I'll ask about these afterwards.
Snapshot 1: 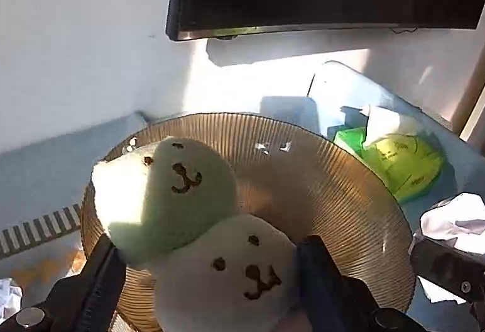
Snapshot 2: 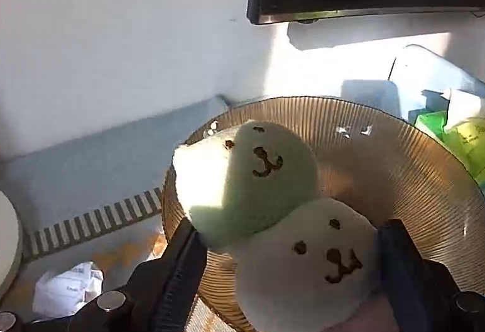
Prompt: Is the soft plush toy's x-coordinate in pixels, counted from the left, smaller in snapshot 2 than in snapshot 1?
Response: no

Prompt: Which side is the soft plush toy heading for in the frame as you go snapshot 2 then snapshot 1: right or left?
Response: left

